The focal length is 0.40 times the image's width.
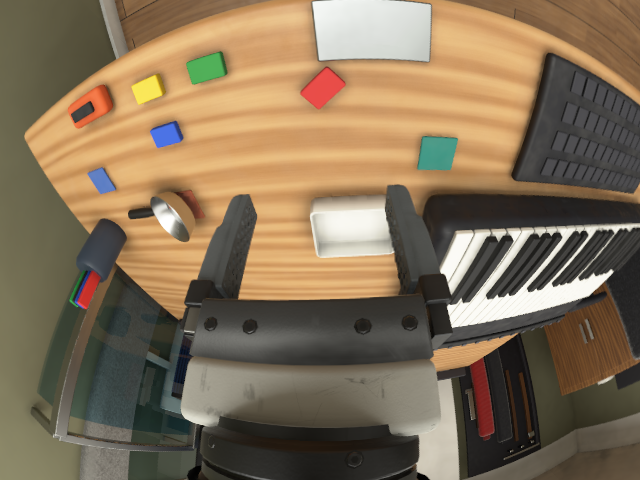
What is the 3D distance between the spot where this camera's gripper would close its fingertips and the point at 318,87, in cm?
21.9

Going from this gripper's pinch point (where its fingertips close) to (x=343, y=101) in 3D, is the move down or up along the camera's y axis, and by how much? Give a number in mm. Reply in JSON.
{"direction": "up", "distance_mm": 161}

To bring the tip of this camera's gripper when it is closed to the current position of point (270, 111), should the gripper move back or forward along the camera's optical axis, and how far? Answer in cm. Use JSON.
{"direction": "forward", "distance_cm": 18.0}

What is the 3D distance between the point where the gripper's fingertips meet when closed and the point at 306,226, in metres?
0.353

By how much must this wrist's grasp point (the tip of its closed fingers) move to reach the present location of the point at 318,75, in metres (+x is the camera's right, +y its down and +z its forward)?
(-0.001, -0.177, 0.131)

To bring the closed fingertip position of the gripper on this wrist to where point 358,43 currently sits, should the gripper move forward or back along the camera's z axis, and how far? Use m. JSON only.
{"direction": "forward", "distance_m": 0.101}

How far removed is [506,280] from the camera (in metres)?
0.410

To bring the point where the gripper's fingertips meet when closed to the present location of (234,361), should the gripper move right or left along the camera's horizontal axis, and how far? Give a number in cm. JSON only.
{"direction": "left", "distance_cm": 2.2}

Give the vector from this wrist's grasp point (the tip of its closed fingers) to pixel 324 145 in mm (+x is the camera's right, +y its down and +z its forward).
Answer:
(7, -117, 221)

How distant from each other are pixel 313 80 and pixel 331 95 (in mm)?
30

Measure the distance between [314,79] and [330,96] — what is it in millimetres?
30

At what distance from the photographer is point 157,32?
67.1 cm

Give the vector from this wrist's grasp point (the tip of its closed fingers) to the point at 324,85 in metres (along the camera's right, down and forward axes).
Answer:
(0.006, -0.168, 0.140)

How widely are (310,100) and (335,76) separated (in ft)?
0.146

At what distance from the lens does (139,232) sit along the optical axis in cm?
50.2

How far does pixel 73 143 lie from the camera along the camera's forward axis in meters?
0.303

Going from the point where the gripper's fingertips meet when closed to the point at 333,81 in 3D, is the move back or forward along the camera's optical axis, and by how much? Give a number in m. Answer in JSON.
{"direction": "forward", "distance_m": 0.136}

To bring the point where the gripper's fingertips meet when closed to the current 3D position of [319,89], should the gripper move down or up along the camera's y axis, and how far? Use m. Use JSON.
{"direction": "up", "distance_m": 0.164}

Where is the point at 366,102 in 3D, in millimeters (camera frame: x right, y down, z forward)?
(61, -181, 297)

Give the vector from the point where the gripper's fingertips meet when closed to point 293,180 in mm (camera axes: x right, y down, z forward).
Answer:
(-42, -76, 271)
